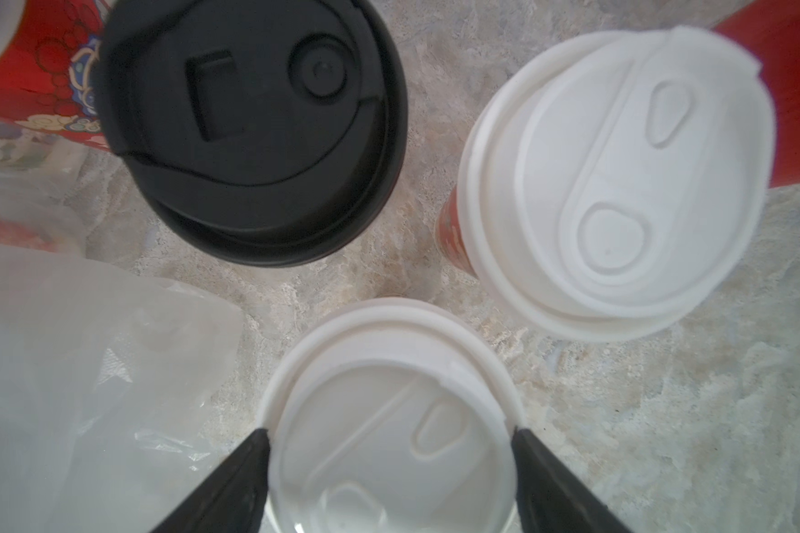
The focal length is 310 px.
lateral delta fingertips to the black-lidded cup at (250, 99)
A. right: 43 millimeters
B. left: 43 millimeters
B
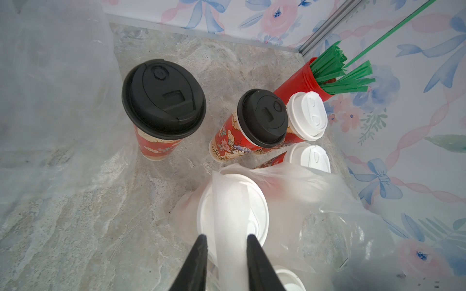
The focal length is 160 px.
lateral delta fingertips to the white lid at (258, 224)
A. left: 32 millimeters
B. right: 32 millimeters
B
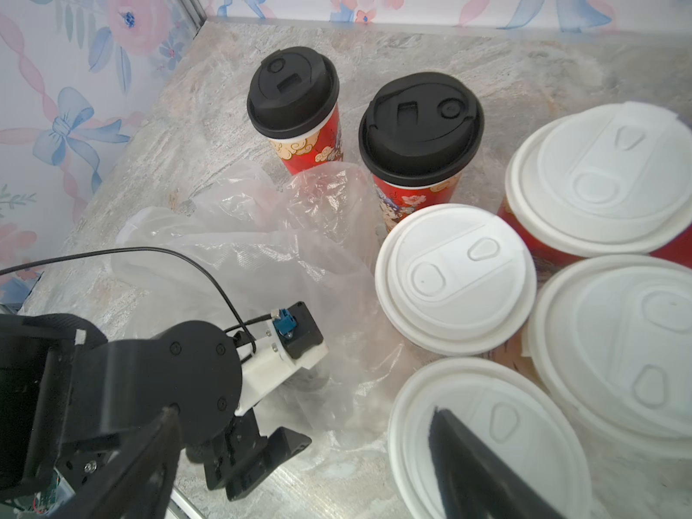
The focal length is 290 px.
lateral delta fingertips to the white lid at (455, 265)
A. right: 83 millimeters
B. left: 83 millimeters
A
